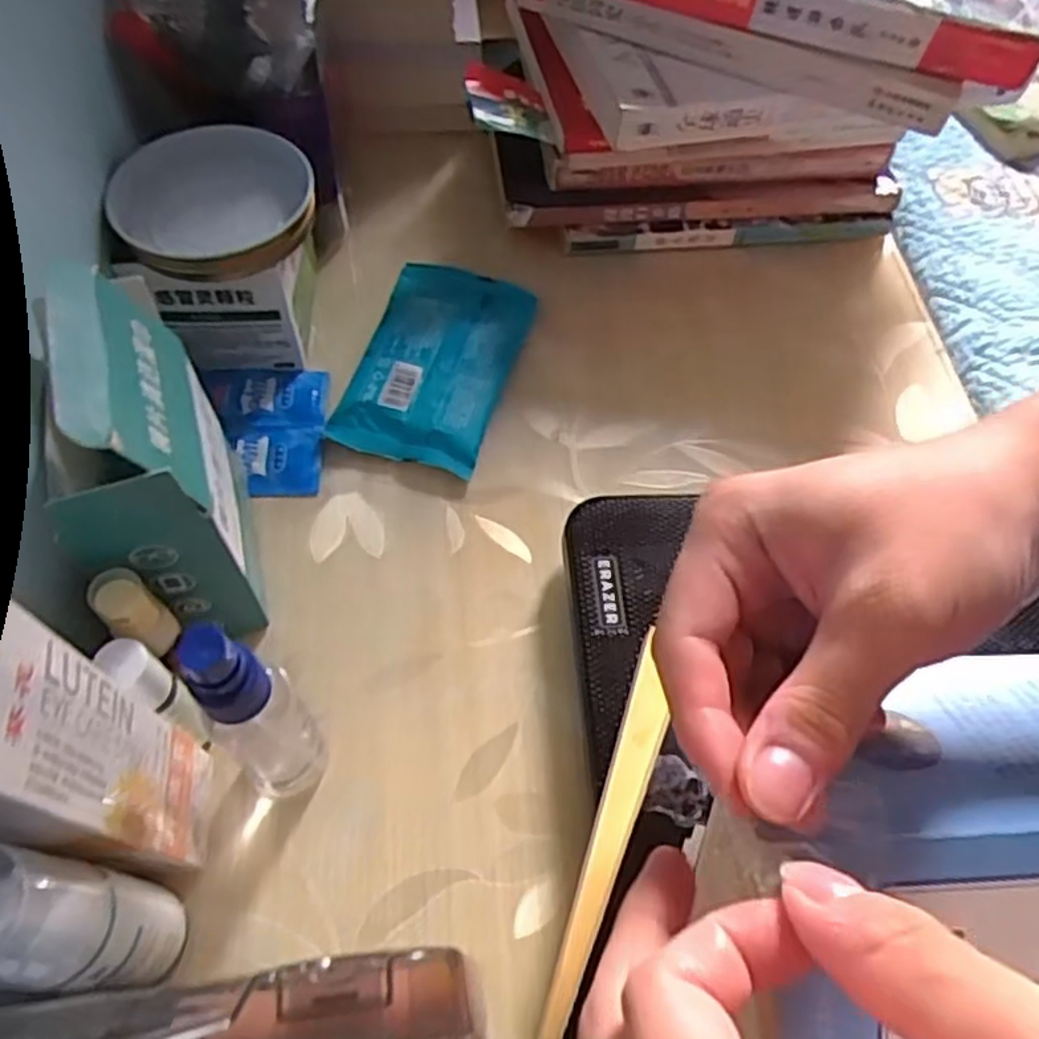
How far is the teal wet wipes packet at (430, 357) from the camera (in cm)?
44.8
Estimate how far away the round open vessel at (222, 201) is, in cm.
39.5
